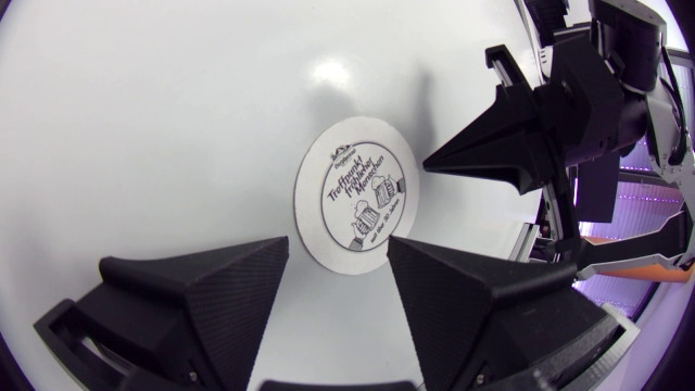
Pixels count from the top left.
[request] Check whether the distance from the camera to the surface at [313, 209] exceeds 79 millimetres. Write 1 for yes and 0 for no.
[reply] 1
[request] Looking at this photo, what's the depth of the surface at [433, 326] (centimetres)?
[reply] I'd say 7.5 centimetres.
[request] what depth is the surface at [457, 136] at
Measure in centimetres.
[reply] 15.3 centimetres.
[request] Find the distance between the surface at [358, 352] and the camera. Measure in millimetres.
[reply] Roughly 164 millimetres.
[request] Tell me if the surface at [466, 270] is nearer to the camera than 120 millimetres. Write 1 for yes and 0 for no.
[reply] 1
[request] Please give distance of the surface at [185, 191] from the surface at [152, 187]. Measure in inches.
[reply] About 0.7 inches.
